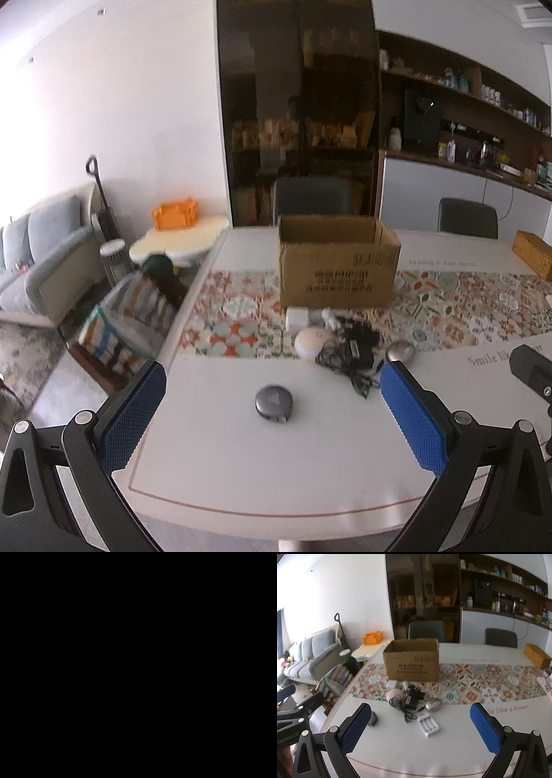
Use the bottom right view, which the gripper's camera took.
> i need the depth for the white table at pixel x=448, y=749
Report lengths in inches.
10.6 in from the camera.
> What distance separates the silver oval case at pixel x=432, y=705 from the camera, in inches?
Looks like 15.3 in.
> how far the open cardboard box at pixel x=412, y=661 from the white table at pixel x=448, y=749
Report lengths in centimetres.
Approximately 34.6 cm.
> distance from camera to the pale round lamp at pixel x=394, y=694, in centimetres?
Around 43.8 cm.
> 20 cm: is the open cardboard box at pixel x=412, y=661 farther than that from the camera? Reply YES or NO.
YES
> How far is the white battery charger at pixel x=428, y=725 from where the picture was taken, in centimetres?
Somewhere near 34.4 cm.
